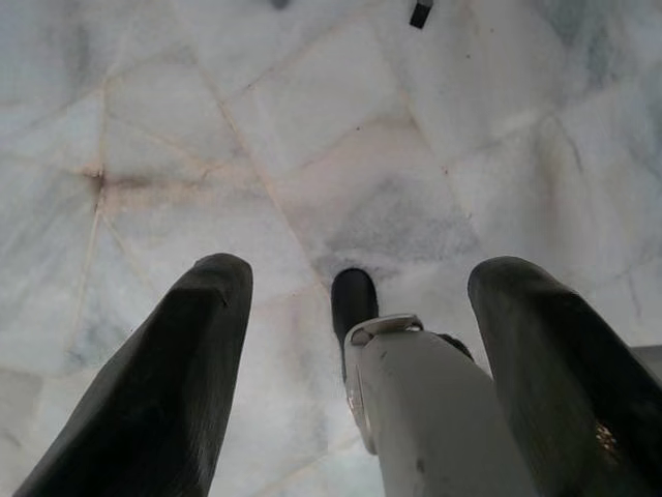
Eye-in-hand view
**The point at (x=233, y=119) vs the point at (x=405, y=401): is the first one nearer the camera?**
No.

**is the camera less than 420 mm away from the point at (x=570, y=99)**
No.

**What's the distance between the point at (x=181, y=65) and the point at (x=64, y=319)?**
430 mm.

**I want to know how far the point at (x=181, y=65) is from the camera.**
637 mm.

**Now find how far the point at (x=214, y=93) is from the point at (x=570, y=99).**
557 mm.

**Camera distance of the point at (x=64, y=319)?**
646 mm.

**What's the depth of the point at (x=478, y=296) in this frame?**
103 mm.

